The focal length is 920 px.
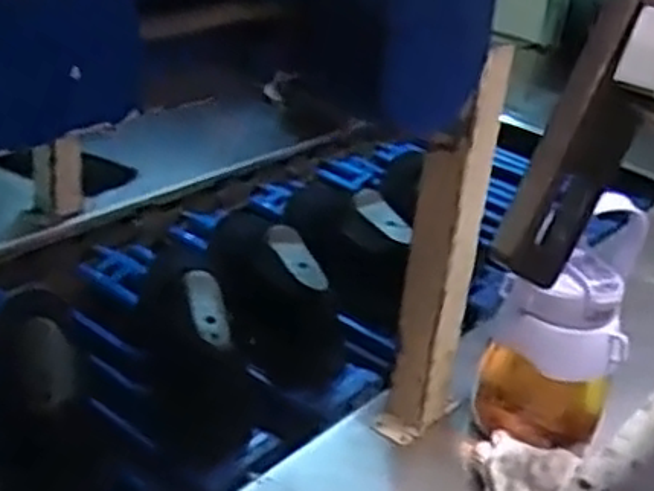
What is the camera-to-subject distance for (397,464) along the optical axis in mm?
757

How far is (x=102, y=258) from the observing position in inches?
42.45

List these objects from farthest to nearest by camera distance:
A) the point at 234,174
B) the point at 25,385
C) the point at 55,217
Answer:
the point at 234,174, the point at 55,217, the point at 25,385

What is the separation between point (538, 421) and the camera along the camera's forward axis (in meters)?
0.780

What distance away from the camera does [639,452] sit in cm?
55.3

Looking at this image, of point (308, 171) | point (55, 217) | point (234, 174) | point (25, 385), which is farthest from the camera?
point (308, 171)

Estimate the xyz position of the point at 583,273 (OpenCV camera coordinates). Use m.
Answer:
(0.201, 0.022, 0.722)

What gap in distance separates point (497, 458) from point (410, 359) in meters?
0.103

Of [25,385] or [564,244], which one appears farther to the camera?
[25,385]

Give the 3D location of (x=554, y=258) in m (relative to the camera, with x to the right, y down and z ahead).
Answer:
(0.061, 0.003, 0.247)

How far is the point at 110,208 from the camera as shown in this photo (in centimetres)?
108.6

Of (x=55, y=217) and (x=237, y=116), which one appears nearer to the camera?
(x=55, y=217)

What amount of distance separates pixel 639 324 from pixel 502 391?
0.920ft

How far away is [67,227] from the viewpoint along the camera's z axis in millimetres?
1048

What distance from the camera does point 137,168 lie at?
1178 millimetres

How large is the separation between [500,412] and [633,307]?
1.004 feet

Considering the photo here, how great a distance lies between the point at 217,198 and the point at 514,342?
574mm

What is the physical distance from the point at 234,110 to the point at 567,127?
1225 millimetres

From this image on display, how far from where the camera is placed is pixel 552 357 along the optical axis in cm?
72.5

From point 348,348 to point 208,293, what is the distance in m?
0.155

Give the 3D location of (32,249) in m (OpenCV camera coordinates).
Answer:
(-0.330, 0.004, 1.034)

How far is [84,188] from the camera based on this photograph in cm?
108.0
